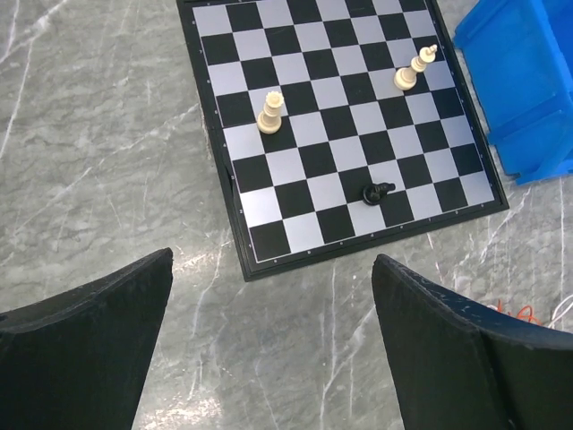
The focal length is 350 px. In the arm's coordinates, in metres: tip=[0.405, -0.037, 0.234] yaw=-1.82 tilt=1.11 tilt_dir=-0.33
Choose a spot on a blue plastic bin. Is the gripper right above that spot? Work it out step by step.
Blue plastic bin: pixel (514, 42)
Where the gripper would land: (245, 279)
Gap right in the image ~ 0.275 m
Gap up in the image ~ 0.254 m
Image right, in the arm's axes = (cos(yaw), sin(yaw)) = (cos(-1.82), sin(-1.82)) = (-0.247, -0.969)
Image up, in the arm's axes = (-sin(yaw), cos(yaw)) = (0.969, -0.247)
Move = gap right * image right + gap up * image up = 0.275 * (-0.247, -0.969) + 0.254 * (0.969, -0.247) = (0.178, -0.329) m
Goal = tip + move = (0.405, -0.037) + (0.178, -0.329) = (0.583, -0.366) m
Length of the move = sqrt(0.178**2 + (-0.329)**2) = 0.374 m
Lined up (within 0.02 m)? 0.374 >= 0.02, so no
